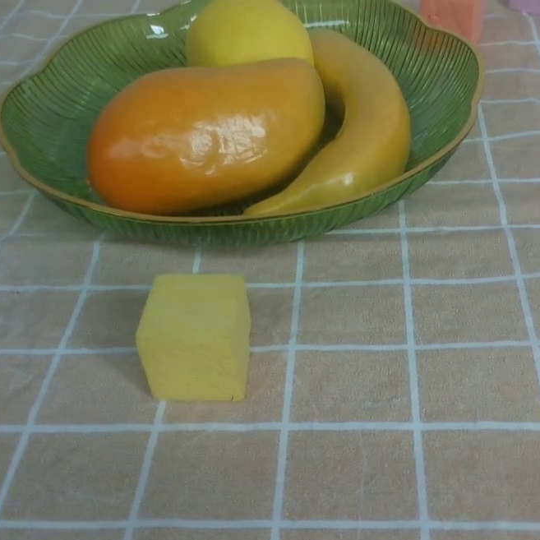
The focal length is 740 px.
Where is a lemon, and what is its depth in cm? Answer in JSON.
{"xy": [243, 31], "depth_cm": 36.2}
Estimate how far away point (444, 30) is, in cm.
42.1
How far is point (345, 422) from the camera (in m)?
0.274
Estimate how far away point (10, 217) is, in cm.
38.5
